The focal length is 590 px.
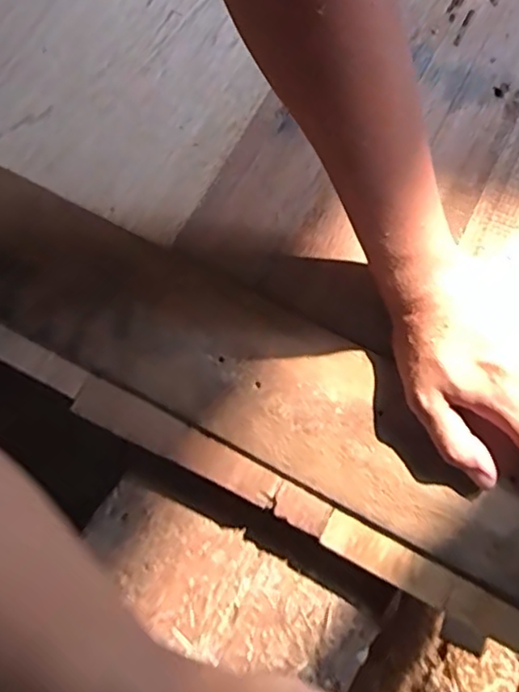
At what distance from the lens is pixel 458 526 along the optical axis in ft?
1.25

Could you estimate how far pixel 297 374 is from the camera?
413 mm

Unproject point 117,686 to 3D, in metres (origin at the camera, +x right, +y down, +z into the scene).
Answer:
(-0.045, 0.117, 0.261)

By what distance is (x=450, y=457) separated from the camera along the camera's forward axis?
365 millimetres

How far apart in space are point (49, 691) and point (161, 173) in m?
0.33

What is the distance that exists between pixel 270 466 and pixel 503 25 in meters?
0.39

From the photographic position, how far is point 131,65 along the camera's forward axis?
1.598ft

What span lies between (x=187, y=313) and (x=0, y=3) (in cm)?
33.5

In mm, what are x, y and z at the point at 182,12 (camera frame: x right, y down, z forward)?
(-66, -286, 487)

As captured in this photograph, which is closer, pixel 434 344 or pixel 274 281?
pixel 434 344

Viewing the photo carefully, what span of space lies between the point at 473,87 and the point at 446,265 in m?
0.17

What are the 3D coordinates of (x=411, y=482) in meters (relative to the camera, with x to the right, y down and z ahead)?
(0.100, 0.084, 0.390)

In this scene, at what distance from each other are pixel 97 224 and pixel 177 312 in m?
0.09

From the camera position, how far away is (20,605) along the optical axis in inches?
11.46

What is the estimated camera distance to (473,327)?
36.5 cm

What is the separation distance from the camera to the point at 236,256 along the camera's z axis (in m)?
0.44

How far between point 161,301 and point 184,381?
5.8 centimetres

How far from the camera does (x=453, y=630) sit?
1.269 ft

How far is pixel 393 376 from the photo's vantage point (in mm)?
397
